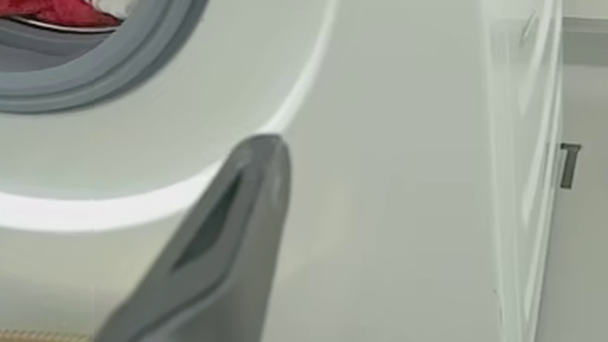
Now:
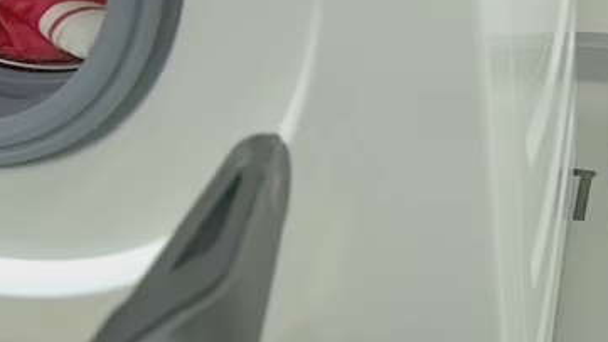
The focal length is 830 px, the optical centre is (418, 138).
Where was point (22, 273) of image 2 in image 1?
[64, 213]
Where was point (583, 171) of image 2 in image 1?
[572, 144]
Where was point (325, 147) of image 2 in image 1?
[344, 84]
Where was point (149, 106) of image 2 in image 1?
[186, 54]
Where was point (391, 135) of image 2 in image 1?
[401, 72]
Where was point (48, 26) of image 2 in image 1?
out of view
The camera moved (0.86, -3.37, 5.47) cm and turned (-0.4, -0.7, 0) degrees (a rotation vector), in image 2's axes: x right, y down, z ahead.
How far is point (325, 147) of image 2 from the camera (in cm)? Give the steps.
In image 1: (344, 84)
Lens distortion: small
With the camera's turn undone = (344, 84) rotated by (0.4, 0.7, 0) degrees = (354, 78)
Parallax in y = 78 - 147 = -69 px
Pixels from centre = 78 - 138 = -60 px
Depth = (focal length * move down - pixels from centre * move ahead) / parallax = (830 * (-3.37) - (-60) * 5.47) / (-69) = (-2797.1 - (-328.2)) / (-69) = -2468.9 / (-69) = 35.8 cm
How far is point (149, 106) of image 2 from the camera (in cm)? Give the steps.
In image 1: (186, 54)
Lens distortion: small
With the camera's turn undone = (186, 54) rotated by (0.4, 0.7, 0) degrees = (197, 48)
Parallax in y = 48 - 106 = -58 px
Pixels from centre = 48 - 138 = -90 px
Depth = (focal length * move down - pixels from centre * move ahead) / parallax = (830 * (-3.37) - (-90) * 5.47) / (-58) = (-2797.1 - (-492.3)) / (-58) = -2304.8 / (-58) = 39.7 cm
